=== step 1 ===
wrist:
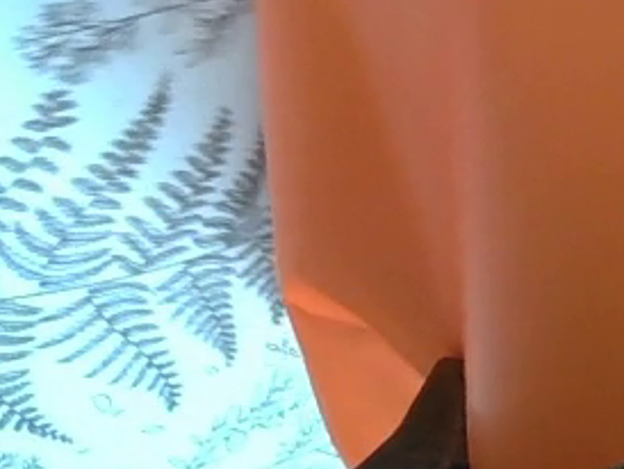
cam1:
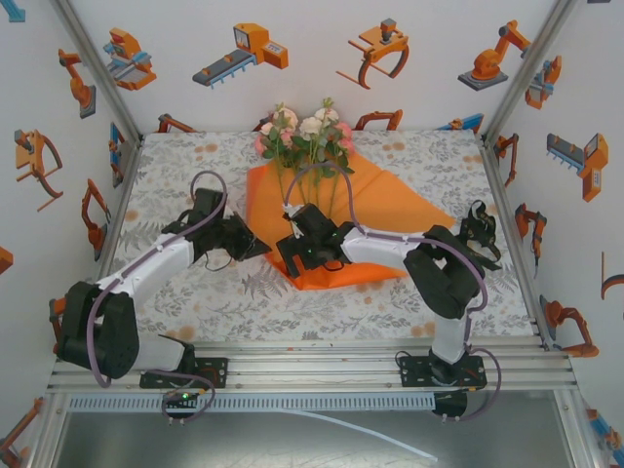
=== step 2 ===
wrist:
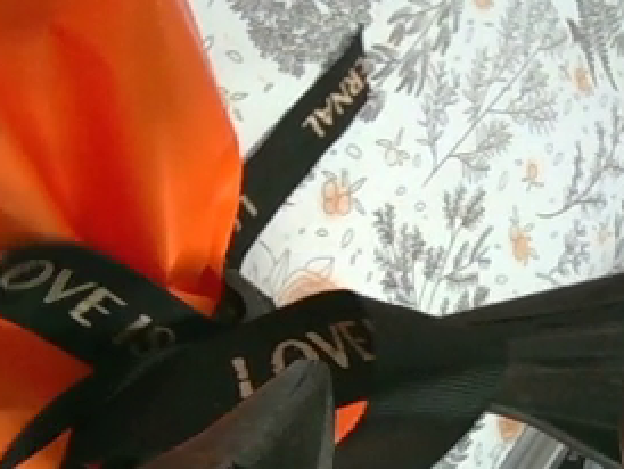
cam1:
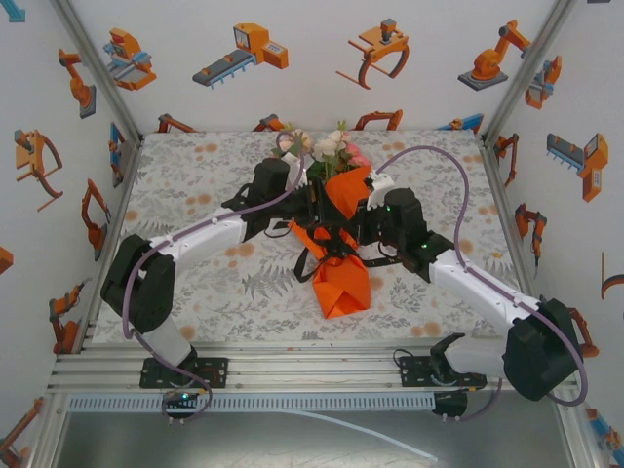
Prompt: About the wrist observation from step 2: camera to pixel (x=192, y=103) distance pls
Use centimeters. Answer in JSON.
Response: {"result_cm": 22.7}

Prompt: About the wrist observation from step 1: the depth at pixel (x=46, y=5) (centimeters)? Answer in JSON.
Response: {"result_cm": 17.8}

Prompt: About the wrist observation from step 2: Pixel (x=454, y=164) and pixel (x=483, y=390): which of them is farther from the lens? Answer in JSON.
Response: {"result": "pixel (x=454, y=164)"}

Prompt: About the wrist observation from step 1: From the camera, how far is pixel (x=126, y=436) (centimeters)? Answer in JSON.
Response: {"result_cm": 25.5}

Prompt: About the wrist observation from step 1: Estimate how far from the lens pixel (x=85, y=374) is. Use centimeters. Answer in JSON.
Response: {"result_cm": 23.3}

